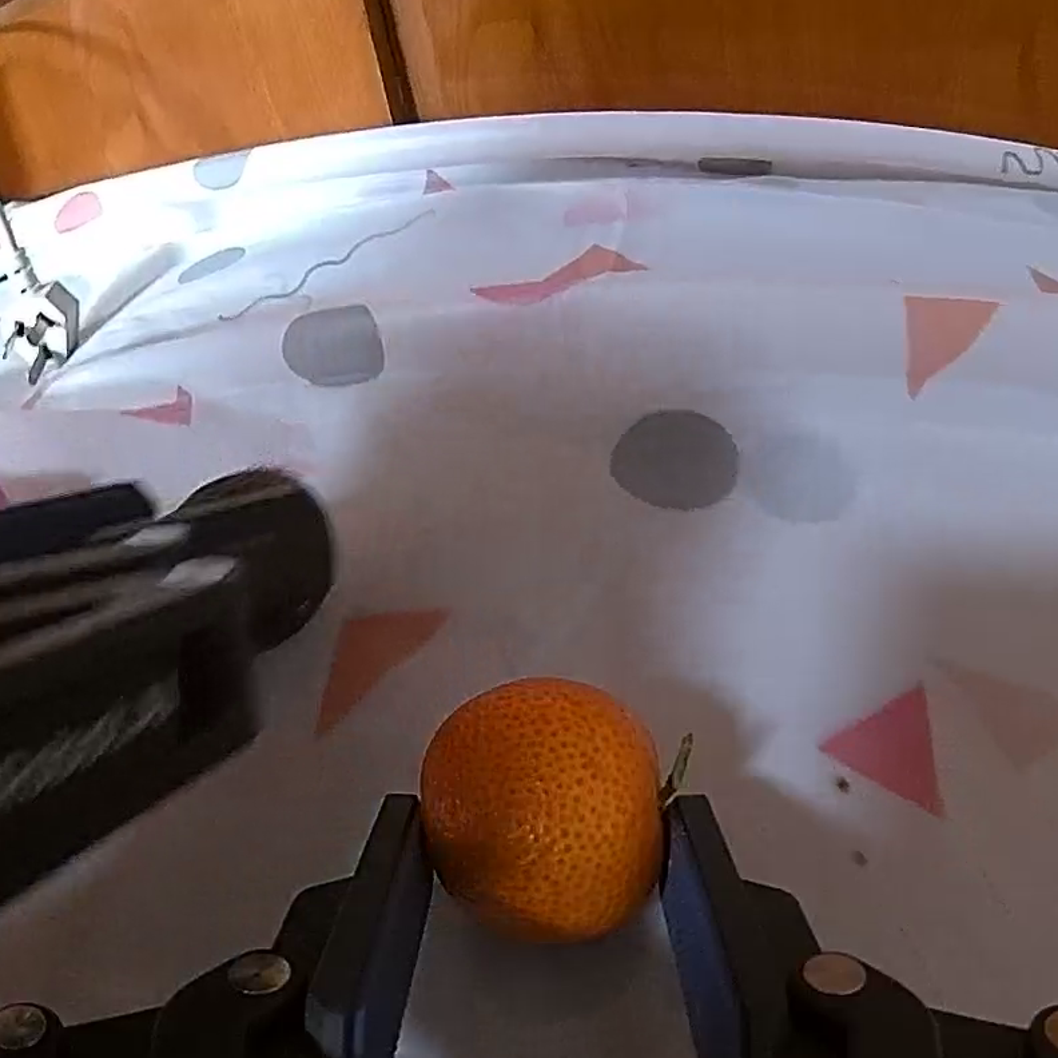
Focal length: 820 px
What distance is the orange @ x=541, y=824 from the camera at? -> It's 10.3 cm away.
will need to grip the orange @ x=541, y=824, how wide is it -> About 3.4 cm.
